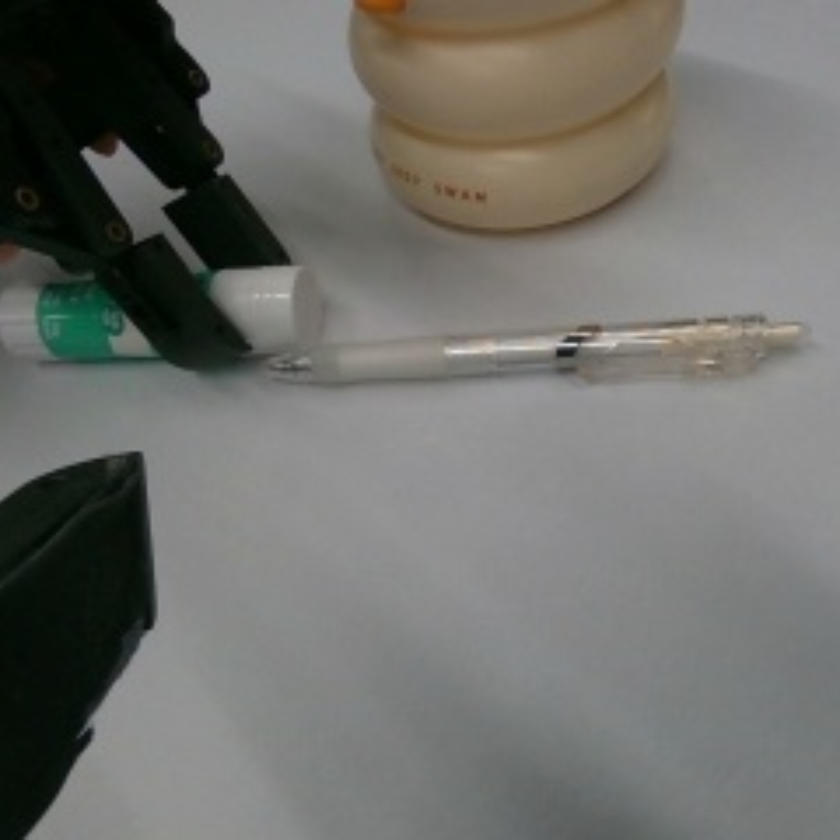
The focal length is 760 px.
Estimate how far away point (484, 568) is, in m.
0.174
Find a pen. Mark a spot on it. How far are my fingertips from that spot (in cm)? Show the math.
Where the fingertips would meet: at (496, 464), depth ~ 11.2 cm
Pen: at (698, 344), depth ~ 19.8 cm
Ahead = object depth - fingertip depth = 19.8 - 11.2 = 8.6 cm
Right of the fingertips ~ 5.9 cm
Down from the fingertips ~ -2.6 cm
Straight-line distance = sqrt(ahead**2 + right**2 + down**2) = sqrt(8.6**2 + 5.9**2 + (-2.6)**2) = 10.7 cm
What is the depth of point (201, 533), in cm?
19.4
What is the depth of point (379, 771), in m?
0.150
